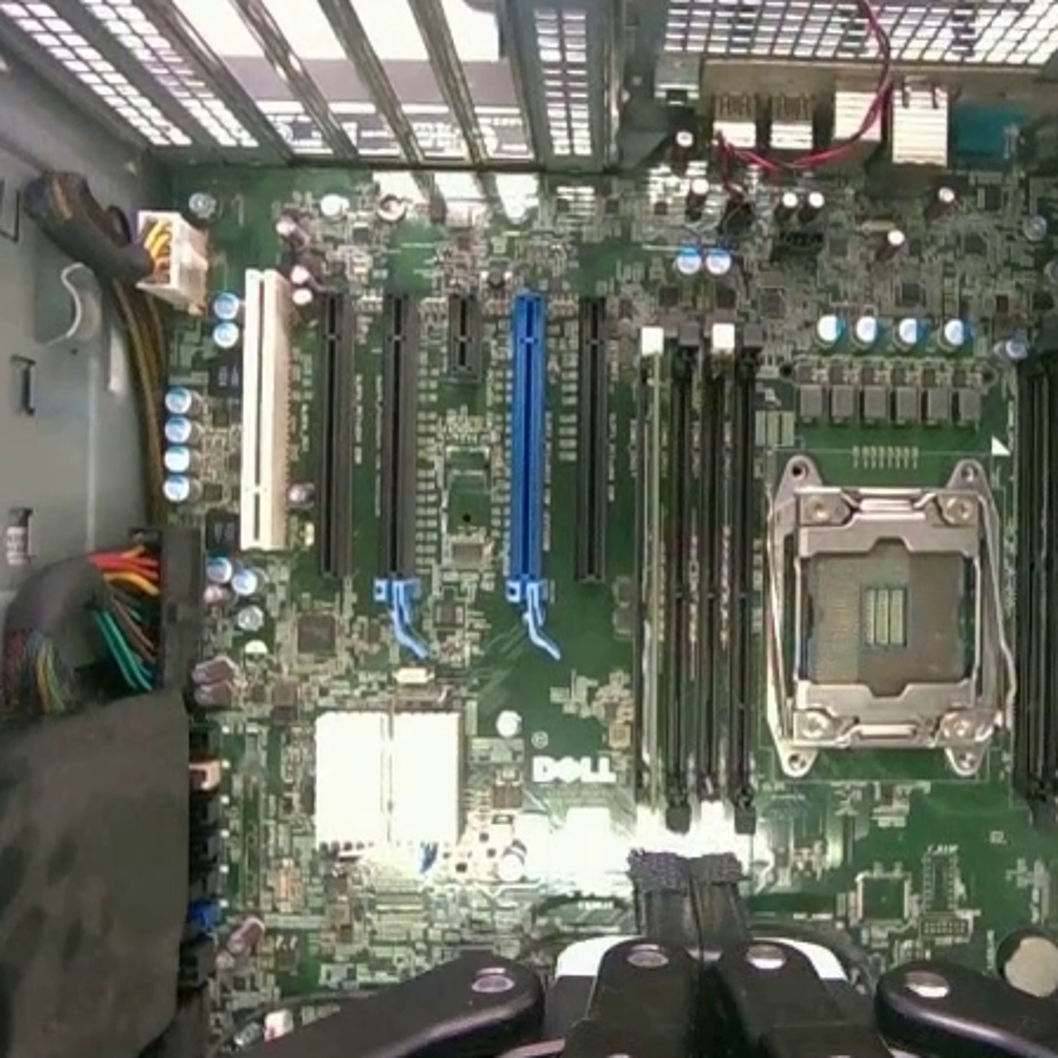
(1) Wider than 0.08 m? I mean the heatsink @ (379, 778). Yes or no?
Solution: No.
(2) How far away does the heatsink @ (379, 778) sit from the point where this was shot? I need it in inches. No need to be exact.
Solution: I'd say 12 in.
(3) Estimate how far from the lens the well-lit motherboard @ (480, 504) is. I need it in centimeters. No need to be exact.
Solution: I'd estimate 30 cm.
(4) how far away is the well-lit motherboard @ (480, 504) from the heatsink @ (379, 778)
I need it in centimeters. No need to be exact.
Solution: That's roughly 9 cm.
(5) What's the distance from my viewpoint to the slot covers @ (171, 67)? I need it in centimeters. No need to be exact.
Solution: Approximately 24 cm.
